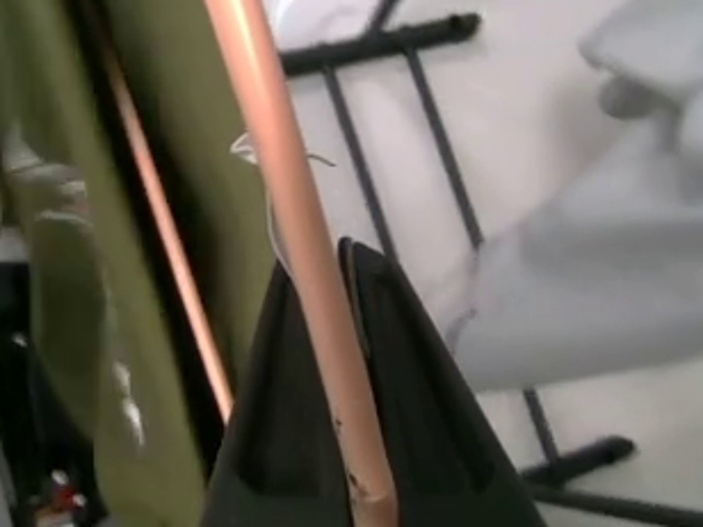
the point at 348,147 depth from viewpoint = 116 centimeters
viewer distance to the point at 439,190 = 119 centimeters
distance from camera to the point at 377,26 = 112 centimeters
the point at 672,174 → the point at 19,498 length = 49 centimeters
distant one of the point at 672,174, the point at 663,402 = the point at 663,402
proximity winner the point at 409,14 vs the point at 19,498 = the point at 19,498
